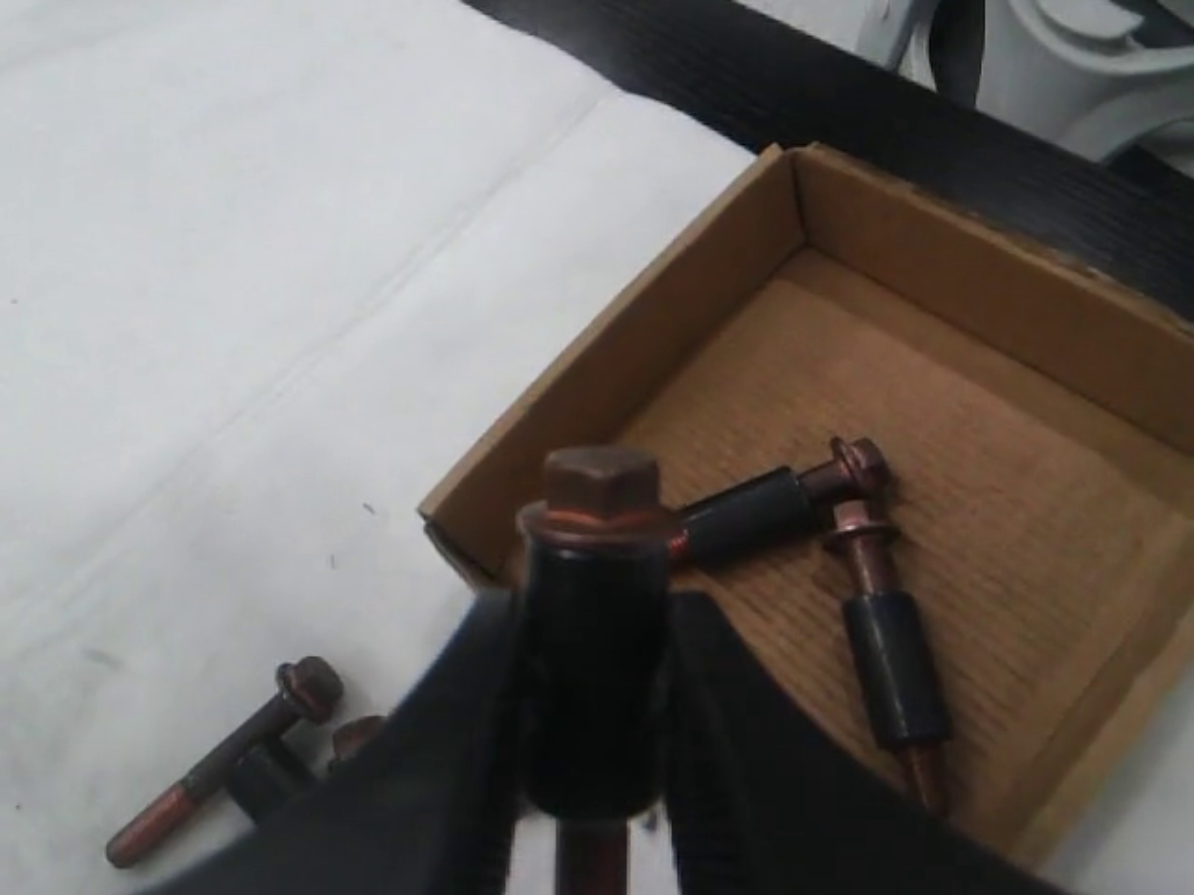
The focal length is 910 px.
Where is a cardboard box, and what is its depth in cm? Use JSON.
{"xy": [831, 302], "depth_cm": 29.3}
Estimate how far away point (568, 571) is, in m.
0.104
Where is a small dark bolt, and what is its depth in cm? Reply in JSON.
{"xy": [308, 685], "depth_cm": 25.5}
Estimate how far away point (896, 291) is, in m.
0.289
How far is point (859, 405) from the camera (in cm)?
27.4
